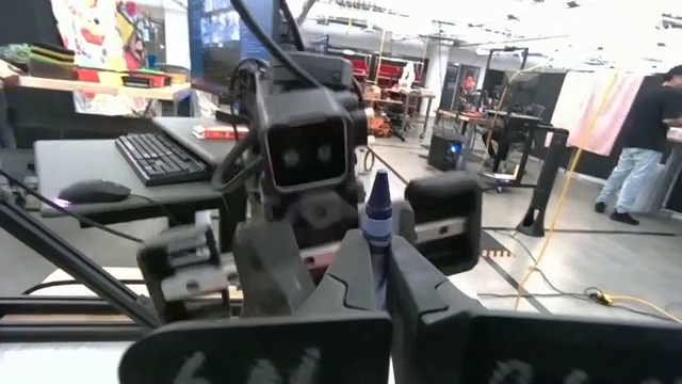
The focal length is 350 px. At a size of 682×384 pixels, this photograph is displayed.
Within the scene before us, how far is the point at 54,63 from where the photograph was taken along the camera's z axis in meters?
1.72

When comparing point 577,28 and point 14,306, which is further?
point 577,28

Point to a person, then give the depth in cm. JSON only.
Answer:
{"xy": [650, 139], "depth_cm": 368.0}

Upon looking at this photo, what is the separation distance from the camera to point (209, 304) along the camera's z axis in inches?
8.29

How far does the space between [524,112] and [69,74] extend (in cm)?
457.2

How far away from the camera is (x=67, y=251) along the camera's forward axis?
422 mm

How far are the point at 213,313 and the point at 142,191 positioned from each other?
692mm

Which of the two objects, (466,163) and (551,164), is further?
(466,163)

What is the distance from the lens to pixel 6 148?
237.3cm

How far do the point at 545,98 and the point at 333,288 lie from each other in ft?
18.75

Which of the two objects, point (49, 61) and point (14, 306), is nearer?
point (14, 306)

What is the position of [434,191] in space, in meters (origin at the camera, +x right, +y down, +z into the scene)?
(0.059, -0.001, 0.228)

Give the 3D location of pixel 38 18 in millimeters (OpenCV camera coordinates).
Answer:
(-2470, -1407, 2759)

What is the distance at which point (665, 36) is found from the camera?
4167 mm

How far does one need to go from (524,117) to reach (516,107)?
1.190 ft

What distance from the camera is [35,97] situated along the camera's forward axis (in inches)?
95.64

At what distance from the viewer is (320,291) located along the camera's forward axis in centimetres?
6.8

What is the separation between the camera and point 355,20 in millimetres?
5393

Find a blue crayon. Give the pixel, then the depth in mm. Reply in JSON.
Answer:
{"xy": [376, 226], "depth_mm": 101}
